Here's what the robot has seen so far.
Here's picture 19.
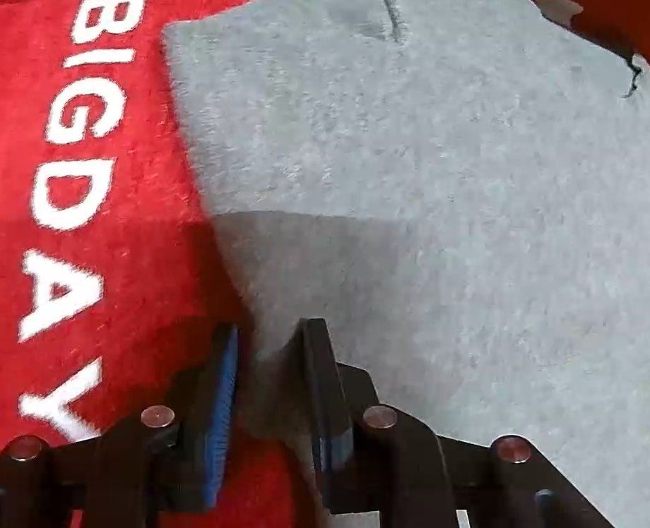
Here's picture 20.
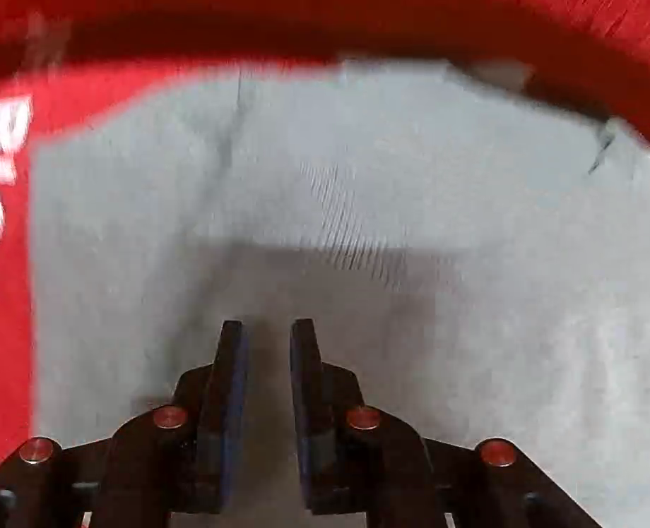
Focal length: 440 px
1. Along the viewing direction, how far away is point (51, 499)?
5.6 cm
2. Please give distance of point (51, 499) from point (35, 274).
13.5 cm
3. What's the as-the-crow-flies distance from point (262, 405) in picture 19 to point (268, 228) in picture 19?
5.8 cm
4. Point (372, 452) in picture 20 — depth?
7.6 cm
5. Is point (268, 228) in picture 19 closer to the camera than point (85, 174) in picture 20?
Yep
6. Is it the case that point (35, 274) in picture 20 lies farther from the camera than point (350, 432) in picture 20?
Yep
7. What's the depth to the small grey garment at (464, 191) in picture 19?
16.6 cm
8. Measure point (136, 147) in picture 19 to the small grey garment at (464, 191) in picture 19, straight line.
13.1 cm
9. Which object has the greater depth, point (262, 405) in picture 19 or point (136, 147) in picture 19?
Point (136, 147) in picture 19
